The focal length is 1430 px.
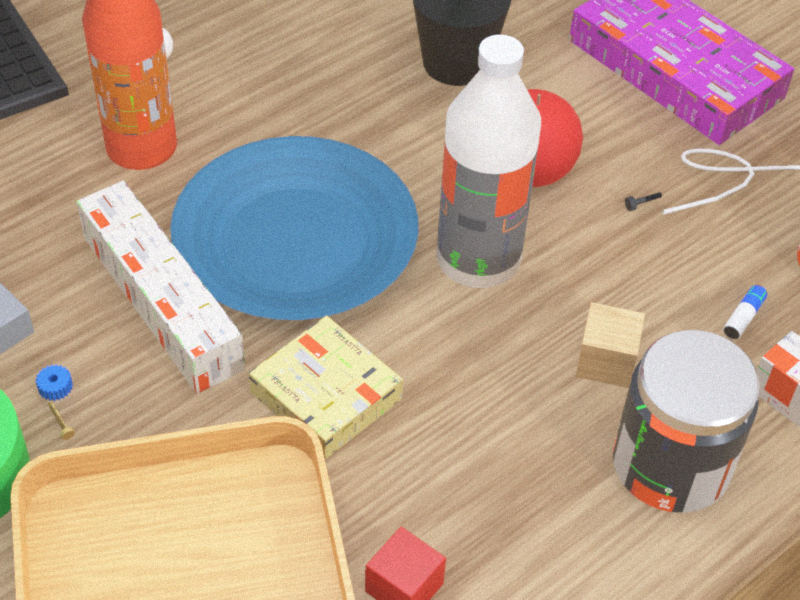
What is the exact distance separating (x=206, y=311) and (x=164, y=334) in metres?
0.038

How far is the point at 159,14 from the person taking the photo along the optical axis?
43.32 inches

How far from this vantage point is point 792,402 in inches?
40.67

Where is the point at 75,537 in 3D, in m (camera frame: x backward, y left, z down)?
(-0.966, 0.220, 0.161)

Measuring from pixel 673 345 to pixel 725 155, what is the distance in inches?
12.69

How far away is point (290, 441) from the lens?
3.320 ft

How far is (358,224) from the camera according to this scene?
45.33 inches

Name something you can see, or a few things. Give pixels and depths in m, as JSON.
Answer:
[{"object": "box", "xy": [327, 384], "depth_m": 1.024}]

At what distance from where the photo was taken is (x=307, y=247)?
1.134 metres

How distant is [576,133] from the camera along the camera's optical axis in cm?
114.9

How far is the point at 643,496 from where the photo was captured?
3.240 feet

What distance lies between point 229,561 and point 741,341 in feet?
1.392

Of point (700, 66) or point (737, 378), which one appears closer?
point (737, 378)

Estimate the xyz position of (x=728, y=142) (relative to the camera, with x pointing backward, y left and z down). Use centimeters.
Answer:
(-122.9, -28.3, -13.6)

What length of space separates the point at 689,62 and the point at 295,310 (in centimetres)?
42.5

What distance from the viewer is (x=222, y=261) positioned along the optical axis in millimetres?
1119

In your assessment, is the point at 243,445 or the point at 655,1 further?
the point at 655,1

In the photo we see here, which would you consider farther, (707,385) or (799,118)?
(799,118)
